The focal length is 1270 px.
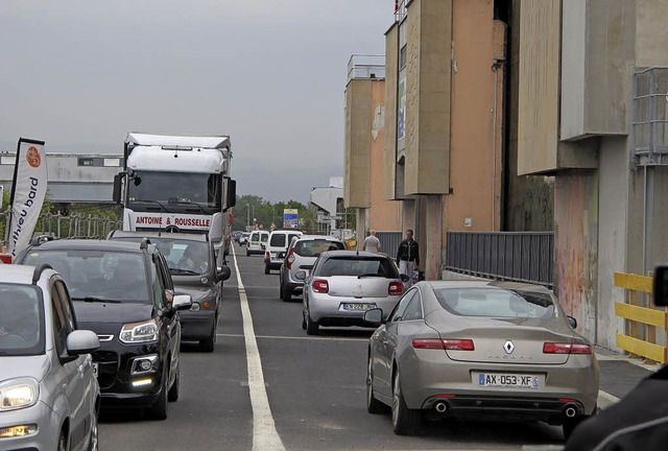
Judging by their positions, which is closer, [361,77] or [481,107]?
[481,107]

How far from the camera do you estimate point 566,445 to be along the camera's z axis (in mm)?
2672

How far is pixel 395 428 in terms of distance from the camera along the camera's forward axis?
11.1 meters

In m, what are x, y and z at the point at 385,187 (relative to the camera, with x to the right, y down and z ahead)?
(2.18, -1.61, 53.38)

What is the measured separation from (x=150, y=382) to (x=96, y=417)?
2.39 m

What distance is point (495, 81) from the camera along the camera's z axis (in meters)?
42.0

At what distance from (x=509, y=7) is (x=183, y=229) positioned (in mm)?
17255

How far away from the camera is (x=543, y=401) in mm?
10312

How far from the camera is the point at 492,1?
41.8 m

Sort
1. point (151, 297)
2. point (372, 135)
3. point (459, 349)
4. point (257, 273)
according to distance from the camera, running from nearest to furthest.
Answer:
point (459, 349) → point (151, 297) → point (257, 273) → point (372, 135)

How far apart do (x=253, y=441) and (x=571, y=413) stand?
262 cm

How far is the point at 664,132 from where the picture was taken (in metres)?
18.9

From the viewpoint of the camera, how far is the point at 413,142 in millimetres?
43188

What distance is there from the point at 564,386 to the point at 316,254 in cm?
2294

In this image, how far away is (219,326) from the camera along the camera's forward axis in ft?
80.1

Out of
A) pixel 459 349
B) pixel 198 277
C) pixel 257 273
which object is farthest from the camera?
pixel 257 273

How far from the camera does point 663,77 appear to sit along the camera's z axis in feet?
63.4

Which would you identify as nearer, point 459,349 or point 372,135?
point 459,349

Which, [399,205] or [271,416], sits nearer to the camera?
[271,416]

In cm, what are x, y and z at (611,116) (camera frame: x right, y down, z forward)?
(429, -169, 1961)

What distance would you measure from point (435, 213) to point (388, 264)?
21461 mm

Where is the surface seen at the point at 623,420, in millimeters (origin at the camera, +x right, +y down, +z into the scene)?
(570, 383, 2490)

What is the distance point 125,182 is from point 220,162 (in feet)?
7.48
